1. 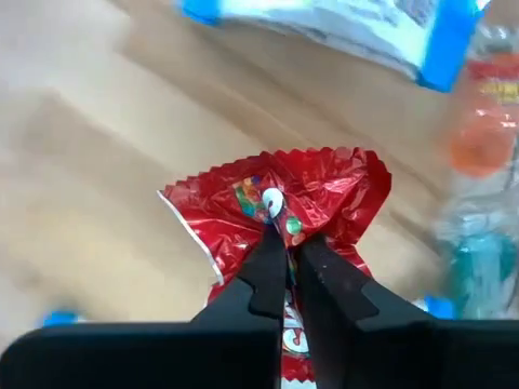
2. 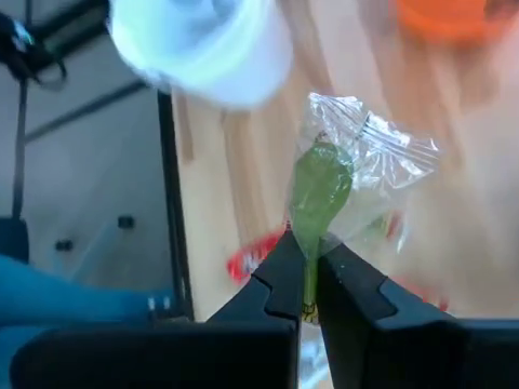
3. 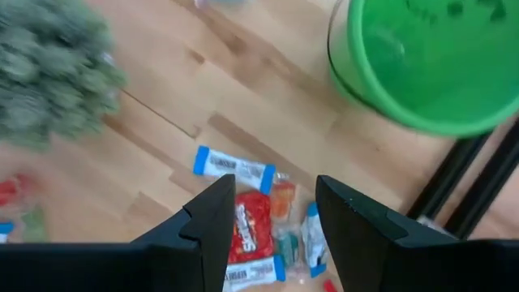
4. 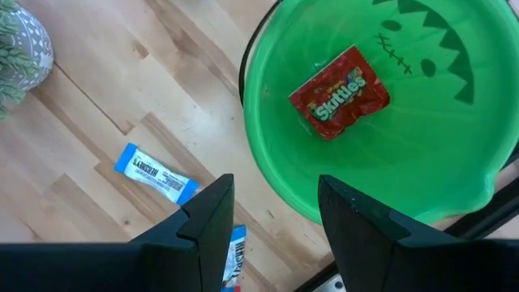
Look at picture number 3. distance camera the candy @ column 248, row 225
About 0.323 m.
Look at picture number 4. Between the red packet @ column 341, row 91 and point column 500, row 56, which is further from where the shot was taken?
The red packet @ column 341, row 91.
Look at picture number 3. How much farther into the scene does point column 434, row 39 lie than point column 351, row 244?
About 0.217 m.
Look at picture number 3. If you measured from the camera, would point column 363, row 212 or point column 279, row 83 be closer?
Point column 363, row 212.
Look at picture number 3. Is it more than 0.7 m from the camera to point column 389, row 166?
No.
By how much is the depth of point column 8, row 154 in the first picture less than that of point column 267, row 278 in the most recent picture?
0.173 m.
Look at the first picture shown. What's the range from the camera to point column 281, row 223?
About 0.097 m.
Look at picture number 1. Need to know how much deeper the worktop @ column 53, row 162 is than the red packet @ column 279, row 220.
About 0.059 m.
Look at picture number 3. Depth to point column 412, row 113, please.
About 0.199 m.
